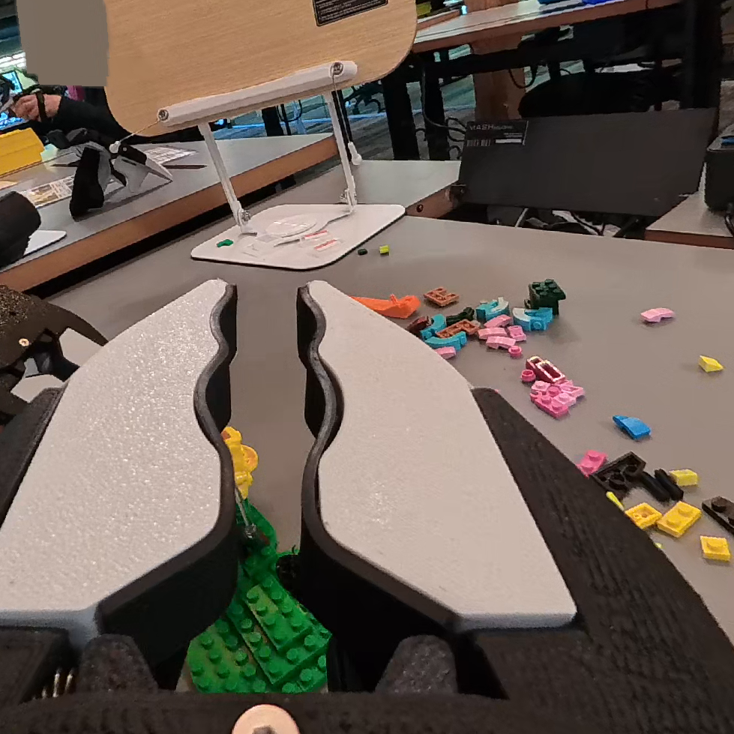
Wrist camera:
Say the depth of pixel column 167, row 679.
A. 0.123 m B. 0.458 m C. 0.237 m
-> C
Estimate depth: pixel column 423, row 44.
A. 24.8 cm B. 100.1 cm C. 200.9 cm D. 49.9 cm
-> C
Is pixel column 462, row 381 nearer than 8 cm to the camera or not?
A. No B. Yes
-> A
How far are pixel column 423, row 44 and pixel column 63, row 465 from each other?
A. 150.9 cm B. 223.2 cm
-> B
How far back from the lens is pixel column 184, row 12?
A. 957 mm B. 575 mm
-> B
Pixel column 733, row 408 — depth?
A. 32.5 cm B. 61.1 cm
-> A
